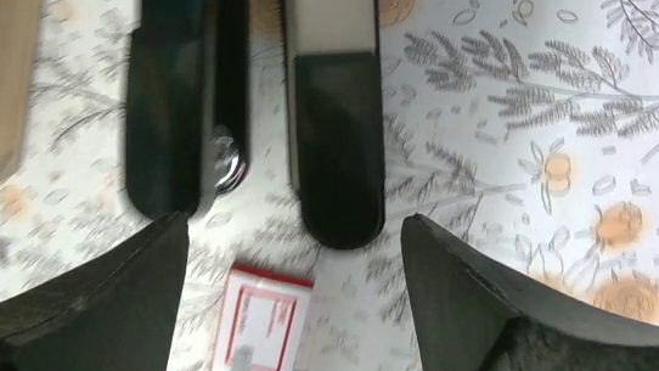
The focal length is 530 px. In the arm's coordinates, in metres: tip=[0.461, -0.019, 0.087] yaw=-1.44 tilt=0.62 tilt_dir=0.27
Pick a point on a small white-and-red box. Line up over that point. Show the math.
Small white-and-red box: at (260, 333)
Where the gripper would land: (300, 202)
Error right in the image ≈ -0.026 m
Error up in the image ≈ -0.087 m
Image right, in the arm's axes = (cos(yaw), sin(yaw)) = (cos(-1.44), sin(-1.44)) = (0.130, -0.991)
Image up, in the arm's axes = (-sin(yaw), cos(yaw)) = (0.991, 0.130)
Move = error right × image right + error up × image up = -0.026 × (0.130, -0.991) + (-0.087) × (0.991, 0.130) = (-0.090, 0.014) m
New position = tip + move = (0.461, -0.019) + (-0.090, 0.014) = (0.371, -0.005) m
Distance to move = √((-0.090)² + 0.014²) = 0.091 m
Lined up before the move (within 0.02 m)? 0.091 ≥ 0.02, so no
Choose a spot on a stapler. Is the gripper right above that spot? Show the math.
Stapler: at (330, 44)
Where the gripper would land: (300, 202)
Error right in the image ≈ 0.008 m
Error up in the image ≈ 0.048 m
Image right, in the arm's axes = (cos(yaw), sin(yaw)) = (cos(-1.44), sin(-1.44)) = (0.130, -0.991)
Image up, in the arm's axes = (-sin(yaw), cos(yaw)) = (0.991, 0.130)
Move = error right × image right + error up × image up = 0.008 × (0.130, -0.991) + 0.048 × (0.991, 0.130) = (0.049, -0.002) m
New position = tip + move = (0.461, -0.019) + (0.049, -0.002) = (0.510, -0.021) m
Distance to move = √(0.049² + (-0.002)²) = 0.049 m
Lined up (within 0.02 m)? 0.049 ≥ 0.02, so no
